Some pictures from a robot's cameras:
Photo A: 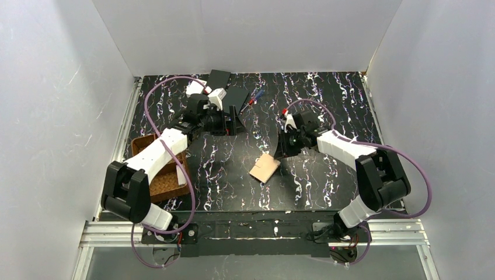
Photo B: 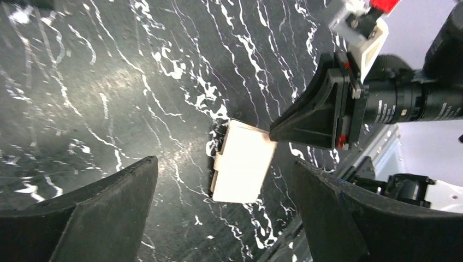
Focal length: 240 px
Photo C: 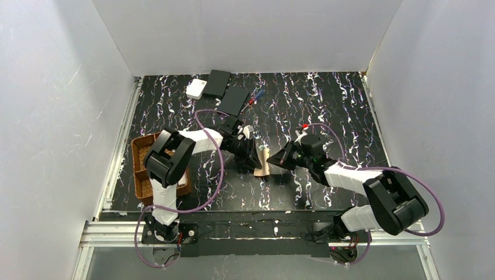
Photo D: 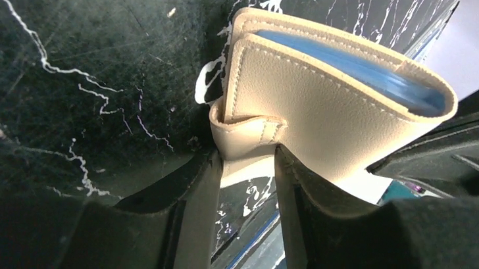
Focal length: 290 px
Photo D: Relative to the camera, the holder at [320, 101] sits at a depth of ten centimetres.
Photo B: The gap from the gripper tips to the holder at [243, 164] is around eighteen centimetres.
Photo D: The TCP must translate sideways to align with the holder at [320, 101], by three centimetres to the right.
